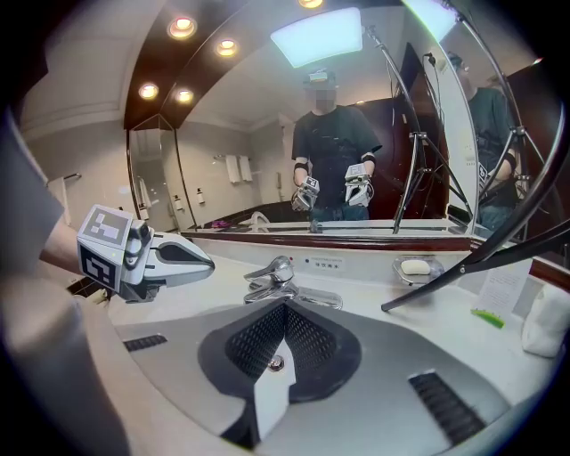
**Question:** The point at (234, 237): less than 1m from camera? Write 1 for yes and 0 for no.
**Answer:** 1

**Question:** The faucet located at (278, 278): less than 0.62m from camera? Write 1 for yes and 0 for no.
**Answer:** 1

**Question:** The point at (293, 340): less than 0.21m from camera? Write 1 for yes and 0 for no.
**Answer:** 1

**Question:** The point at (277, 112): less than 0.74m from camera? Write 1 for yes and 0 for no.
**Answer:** 0

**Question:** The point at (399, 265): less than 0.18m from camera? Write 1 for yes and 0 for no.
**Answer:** 0

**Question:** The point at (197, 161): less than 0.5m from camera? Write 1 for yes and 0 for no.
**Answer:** 0

